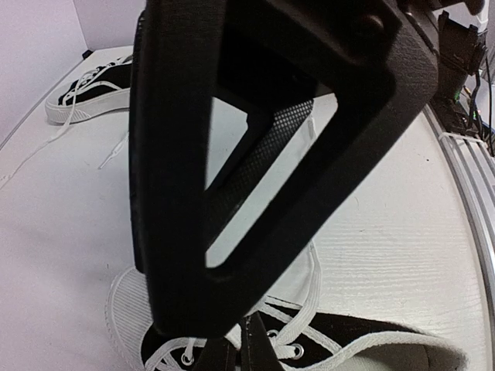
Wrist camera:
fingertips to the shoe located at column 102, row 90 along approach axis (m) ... 0.279
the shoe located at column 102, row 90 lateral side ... left
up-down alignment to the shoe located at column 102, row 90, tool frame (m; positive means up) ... 0.063
